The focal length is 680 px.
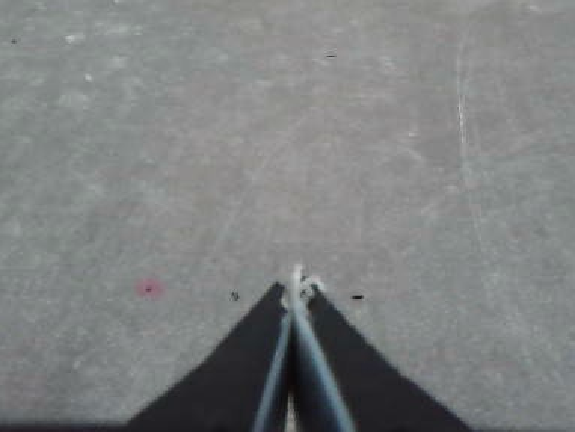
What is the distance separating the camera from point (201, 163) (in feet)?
1.220

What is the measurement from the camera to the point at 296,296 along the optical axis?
0.124 metres

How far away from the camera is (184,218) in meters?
0.335

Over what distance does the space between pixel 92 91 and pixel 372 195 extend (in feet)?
0.639

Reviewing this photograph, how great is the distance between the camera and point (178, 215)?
33.6cm

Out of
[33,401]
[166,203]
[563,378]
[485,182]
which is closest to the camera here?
[33,401]

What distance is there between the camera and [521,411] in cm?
25.9

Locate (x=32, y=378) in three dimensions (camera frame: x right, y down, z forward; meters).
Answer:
(-0.094, 0.059, 0.258)

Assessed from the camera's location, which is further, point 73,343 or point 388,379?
point 73,343

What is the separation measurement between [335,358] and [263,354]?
0.010 meters

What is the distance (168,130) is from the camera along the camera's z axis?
1.301ft

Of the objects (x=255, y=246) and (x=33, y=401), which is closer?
(x=33, y=401)

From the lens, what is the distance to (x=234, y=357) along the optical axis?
98mm

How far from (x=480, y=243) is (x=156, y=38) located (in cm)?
29.1

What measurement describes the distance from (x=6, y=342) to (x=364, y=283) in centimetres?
14.9

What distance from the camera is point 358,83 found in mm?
458

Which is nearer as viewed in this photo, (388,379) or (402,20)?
(388,379)

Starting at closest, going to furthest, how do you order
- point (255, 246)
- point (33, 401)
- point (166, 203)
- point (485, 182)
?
1. point (33, 401)
2. point (255, 246)
3. point (166, 203)
4. point (485, 182)

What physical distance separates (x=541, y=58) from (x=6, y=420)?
43.2 cm

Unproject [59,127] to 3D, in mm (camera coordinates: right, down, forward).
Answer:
(-131, -51, 393)

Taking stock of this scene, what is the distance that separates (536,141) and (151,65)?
256mm

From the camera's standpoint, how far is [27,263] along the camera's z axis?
11.99 inches

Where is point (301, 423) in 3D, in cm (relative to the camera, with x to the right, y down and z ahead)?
(0.2, 3.3, 11.1)
